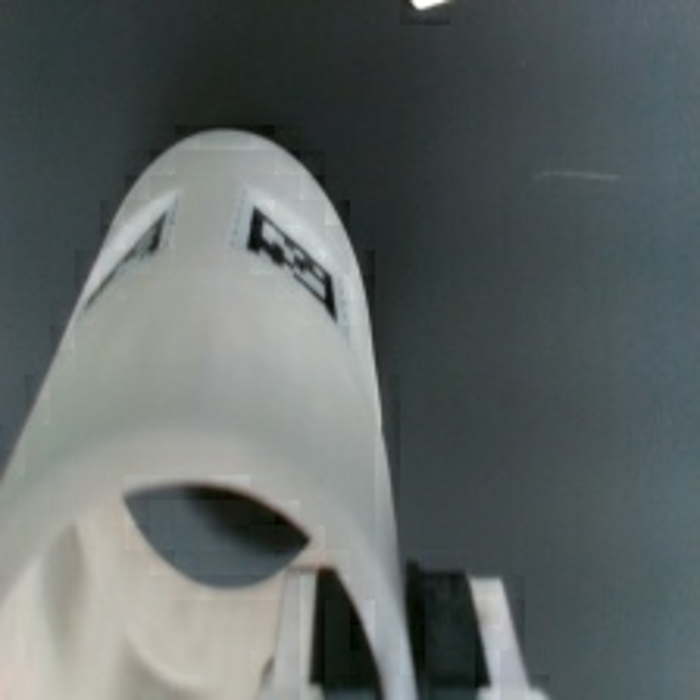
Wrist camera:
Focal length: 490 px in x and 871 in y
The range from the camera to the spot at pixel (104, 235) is 16.1 cm.
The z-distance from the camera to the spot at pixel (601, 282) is 16.4 cm.
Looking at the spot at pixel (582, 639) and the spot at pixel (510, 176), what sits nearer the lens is the spot at pixel (510, 176).
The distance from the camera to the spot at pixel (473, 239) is 16.2 cm.
